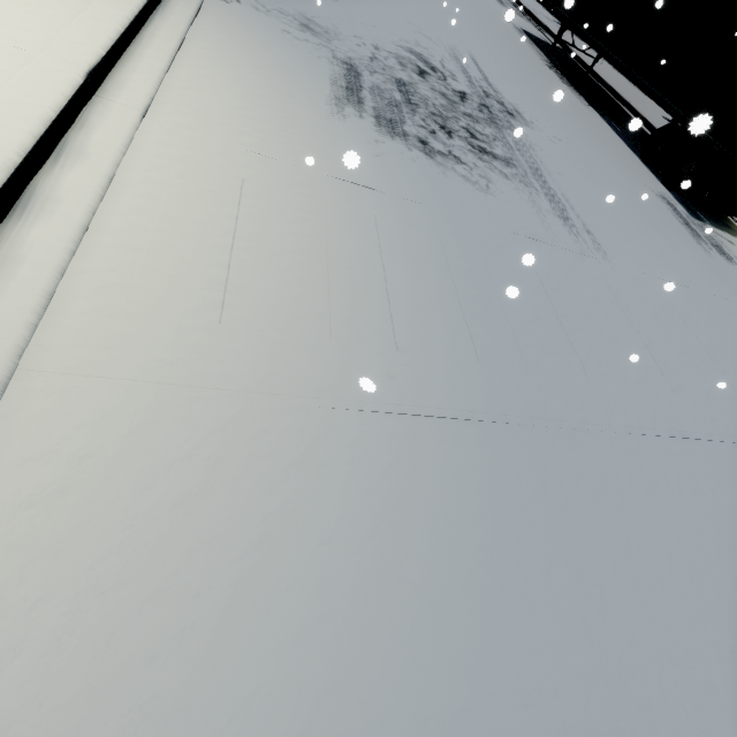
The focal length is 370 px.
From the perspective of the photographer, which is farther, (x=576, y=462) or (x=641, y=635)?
(x=576, y=462)

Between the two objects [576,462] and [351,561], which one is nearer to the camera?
[351,561]

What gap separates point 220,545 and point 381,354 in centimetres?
175

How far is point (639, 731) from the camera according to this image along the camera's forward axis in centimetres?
214

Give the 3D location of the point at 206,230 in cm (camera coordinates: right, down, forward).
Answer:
(-135, -115, 309)

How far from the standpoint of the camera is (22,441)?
1.84 m

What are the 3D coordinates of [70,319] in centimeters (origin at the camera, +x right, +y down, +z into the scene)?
(-183, -30, 226)

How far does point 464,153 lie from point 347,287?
4409 mm

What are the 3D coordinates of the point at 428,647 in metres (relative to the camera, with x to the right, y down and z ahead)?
(0.33, 1.50, 1.99)

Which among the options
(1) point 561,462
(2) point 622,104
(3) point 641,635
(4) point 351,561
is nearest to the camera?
(4) point 351,561

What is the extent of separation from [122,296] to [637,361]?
5107mm

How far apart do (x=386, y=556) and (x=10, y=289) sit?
106 inches

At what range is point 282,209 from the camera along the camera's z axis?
3.61m

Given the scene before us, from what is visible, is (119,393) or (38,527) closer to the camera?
(38,527)

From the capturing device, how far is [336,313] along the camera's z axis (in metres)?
3.10

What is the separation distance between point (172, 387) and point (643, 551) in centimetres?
366

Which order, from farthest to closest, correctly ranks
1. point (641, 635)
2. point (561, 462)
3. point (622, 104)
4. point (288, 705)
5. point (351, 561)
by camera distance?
1. point (622, 104)
2. point (561, 462)
3. point (641, 635)
4. point (351, 561)
5. point (288, 705)

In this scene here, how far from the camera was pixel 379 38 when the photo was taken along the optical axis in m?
8.11

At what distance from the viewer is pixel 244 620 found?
1.77 meters

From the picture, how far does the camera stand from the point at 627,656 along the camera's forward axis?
235 cm

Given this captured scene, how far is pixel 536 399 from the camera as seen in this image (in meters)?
3.40

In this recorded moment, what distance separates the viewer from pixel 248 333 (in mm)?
2676

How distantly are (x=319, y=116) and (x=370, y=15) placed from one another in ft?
21.5
